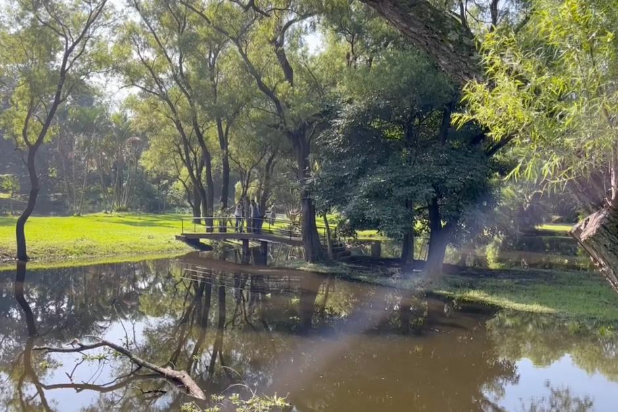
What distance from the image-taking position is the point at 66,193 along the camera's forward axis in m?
46.7

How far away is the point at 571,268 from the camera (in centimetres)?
2080

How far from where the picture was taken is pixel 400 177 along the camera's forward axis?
16391mm

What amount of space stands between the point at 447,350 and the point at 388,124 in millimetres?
10946

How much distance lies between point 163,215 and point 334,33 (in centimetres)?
3224

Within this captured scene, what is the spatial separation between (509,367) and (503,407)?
1.92 metres

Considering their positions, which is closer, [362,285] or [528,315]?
[528,315]

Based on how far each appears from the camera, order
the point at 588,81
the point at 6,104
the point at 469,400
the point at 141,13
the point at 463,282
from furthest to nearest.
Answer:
the point at 6,104 > the point at 141,13 > the point at 463,282 > the point at 469,400 > the point at 588,81

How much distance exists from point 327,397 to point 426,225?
43.6 feet

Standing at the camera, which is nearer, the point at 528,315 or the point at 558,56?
the point at 558,56

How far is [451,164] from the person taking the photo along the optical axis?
16.2 m

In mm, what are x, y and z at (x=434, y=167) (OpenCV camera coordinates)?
(4233, -1311, 16047)

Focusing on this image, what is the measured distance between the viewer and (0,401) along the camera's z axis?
22.4ft

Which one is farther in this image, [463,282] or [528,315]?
[463,282]

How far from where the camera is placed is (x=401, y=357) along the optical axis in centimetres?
920

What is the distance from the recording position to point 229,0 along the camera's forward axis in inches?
742

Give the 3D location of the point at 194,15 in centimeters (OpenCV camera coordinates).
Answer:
(-550, -919, 2289)

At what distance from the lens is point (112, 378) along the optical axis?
7.88 m

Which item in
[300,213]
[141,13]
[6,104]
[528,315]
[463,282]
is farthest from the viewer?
[6,104]

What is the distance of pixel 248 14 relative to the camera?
2064 centimetres

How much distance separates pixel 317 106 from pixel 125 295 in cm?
1033

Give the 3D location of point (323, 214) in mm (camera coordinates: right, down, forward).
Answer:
(627, 379, 21062)

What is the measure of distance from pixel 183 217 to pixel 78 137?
1450 centimetres
